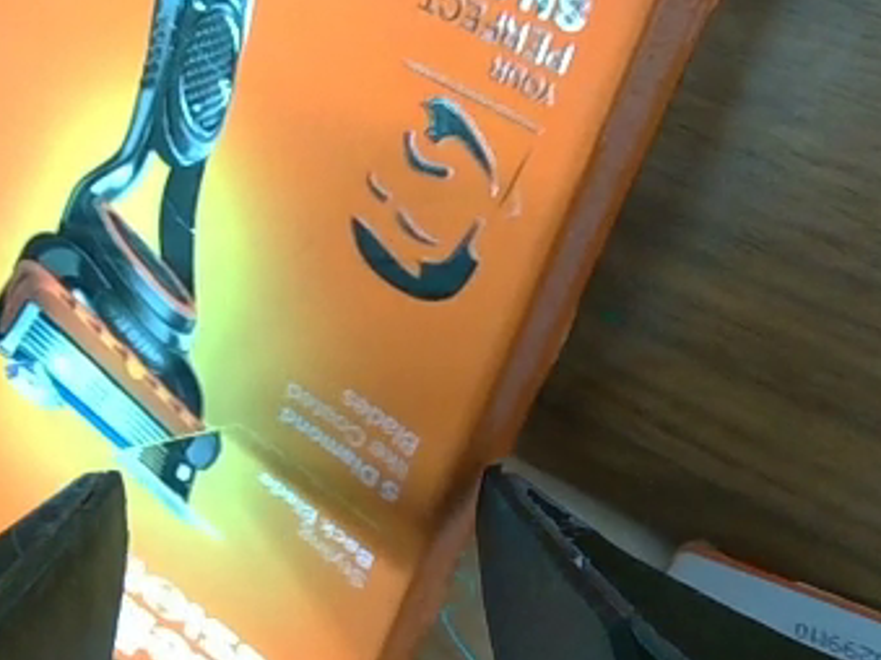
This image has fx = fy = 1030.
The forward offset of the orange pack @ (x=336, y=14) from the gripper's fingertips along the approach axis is 1.1 in.
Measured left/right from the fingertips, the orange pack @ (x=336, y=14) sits 0.2 in to the right.
